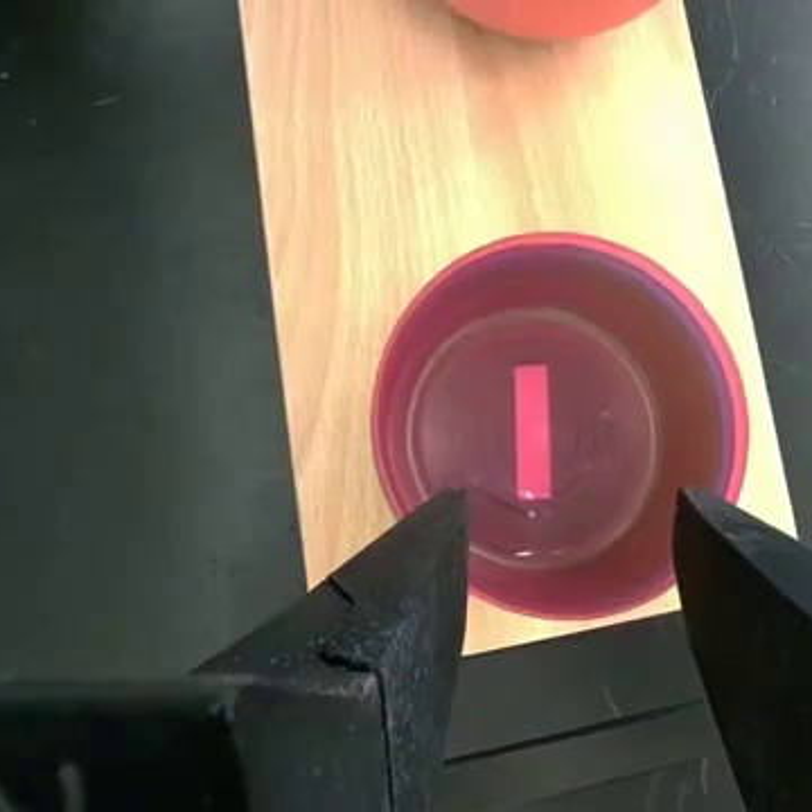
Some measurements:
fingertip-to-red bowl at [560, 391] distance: 16.1 centimeters
